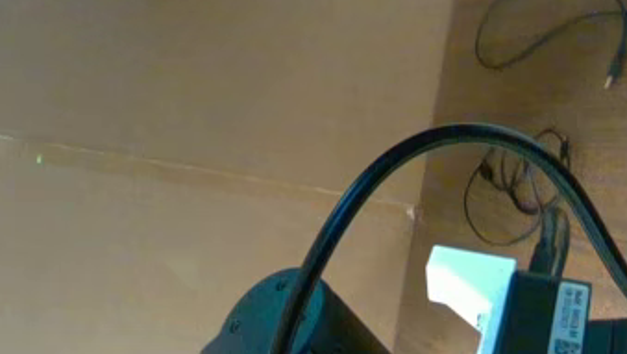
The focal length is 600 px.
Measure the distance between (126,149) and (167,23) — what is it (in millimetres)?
185

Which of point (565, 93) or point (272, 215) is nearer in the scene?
point (565, 93)

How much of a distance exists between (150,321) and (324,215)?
307 millimetres

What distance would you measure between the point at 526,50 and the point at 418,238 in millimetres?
336

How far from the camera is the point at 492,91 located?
888 millimetres

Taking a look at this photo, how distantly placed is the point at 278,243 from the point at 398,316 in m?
0.252

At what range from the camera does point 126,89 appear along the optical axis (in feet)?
2.674

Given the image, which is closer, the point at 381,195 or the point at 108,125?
the point at 108,125

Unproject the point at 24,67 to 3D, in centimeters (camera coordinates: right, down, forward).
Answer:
(-37.8, -14.3, 76.3)

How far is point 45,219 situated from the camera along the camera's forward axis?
2.579 ft

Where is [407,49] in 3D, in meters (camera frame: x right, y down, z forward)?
(0.151, -0.206, 0.980)

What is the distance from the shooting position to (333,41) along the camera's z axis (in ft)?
3.046

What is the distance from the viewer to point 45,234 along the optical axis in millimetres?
787

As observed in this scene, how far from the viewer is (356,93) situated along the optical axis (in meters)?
0.950

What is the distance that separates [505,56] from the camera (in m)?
0.875

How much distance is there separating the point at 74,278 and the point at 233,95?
1.119 ft

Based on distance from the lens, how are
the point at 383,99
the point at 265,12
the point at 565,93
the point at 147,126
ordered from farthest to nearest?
the point at 383,99
the point at 265,12
the point at 147,126
the point at 565,93

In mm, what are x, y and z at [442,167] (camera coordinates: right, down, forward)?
(204, -15, 970)

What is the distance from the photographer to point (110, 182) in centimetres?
81.5

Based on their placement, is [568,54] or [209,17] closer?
[568,54]

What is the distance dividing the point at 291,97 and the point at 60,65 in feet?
1.086

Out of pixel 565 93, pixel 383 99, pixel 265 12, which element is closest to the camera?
pixel 565 93

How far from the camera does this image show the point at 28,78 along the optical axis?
30.14 inches
